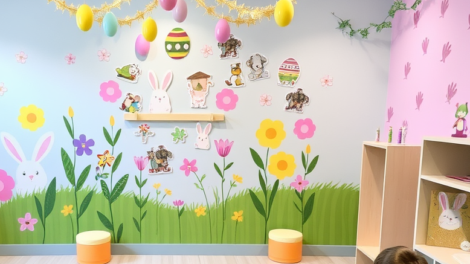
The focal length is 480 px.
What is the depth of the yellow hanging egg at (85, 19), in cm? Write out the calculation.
Edges: (84, 4), (84, 31)
True size ≈ 16.2 cm
Size in pixels = 31 - 4 = 27 px
Depth = focal length × true size / size in pixels = 480 × 16.2 / 27 = 288.0 cm
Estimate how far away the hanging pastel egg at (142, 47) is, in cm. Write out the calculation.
Edges: (143, 36), (138, 59)
True size ≈ 18.1 cm
Size in pixels = √((143 - 138)² + (59 - 36)²) = 24 px
Depth = focal length × true size / size in pixels = 480 × 18.1 / 24 = 362.0 cm
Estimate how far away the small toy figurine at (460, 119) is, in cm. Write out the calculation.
Edges: (460, 103), (459, 137)
True size ≈ 22.1 cm
Size in pixels = √((460 - 459)² + (137 - 103)²) = 34 px
Depth = focal length × true size / size in pixels = 480 × 22.1 / 34 = 312.0 cm
